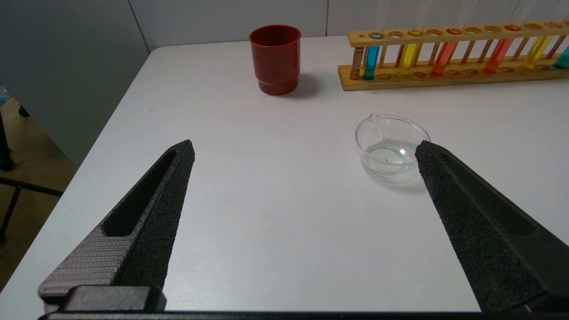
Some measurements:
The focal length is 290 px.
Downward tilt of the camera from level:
48°
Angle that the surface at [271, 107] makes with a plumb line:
90°
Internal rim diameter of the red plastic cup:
3.0in
